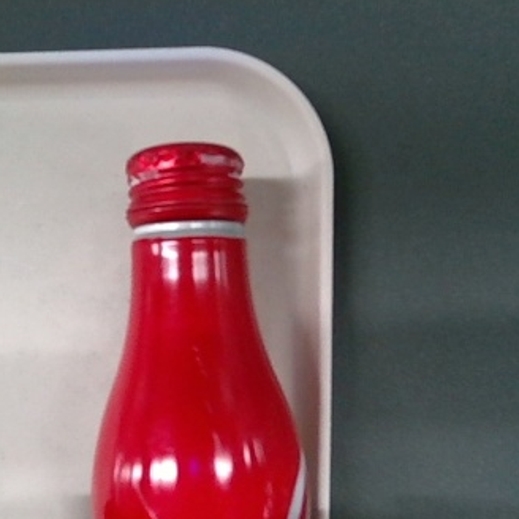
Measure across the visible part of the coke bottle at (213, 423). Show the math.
Actual span: about 4.4 cm
Edges: (101, 429), (292, 420)
Span in the image = sqrt((292 - 101)^2 + (429 - 420)^2) = 191 px
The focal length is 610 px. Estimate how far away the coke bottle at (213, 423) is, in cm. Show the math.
Depth = focal length * actual span / span in the image = 610 * 4.4 / 191 = 14.1 cm
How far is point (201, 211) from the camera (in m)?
0.133
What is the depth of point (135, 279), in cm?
14.2
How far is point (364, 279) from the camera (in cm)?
16.9
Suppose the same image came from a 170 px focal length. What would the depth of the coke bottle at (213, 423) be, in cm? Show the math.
Depth = focal length * actual span / span in the image = 170 * 4.4 / 191 = 3.9 cm
